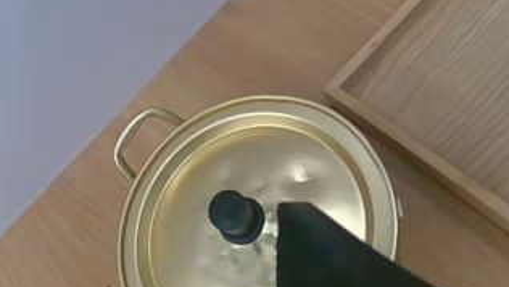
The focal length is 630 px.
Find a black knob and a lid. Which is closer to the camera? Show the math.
Black knob: pixel (237, 215), depth: about 34.1 cm
Lid: pixel (202, 212), depth: about 38.0 cm
Depths: 34.1 < 38.0
Answer: black knob
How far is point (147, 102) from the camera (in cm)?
54.2
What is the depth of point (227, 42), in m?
0.534
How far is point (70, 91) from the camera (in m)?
0.506
